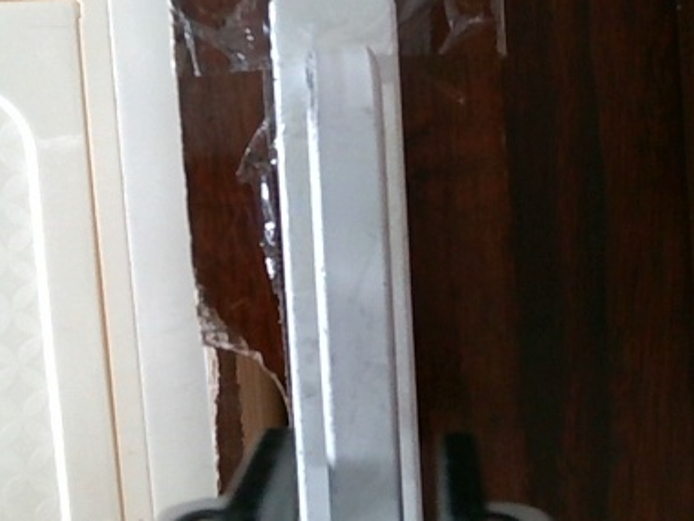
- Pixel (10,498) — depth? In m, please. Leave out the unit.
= 0.305
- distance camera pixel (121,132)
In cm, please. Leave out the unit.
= 28.3
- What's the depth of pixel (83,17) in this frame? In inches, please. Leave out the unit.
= 10.9
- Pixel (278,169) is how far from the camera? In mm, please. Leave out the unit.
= 157
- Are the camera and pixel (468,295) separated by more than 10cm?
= Yes.
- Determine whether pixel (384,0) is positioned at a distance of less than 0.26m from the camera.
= Yes.
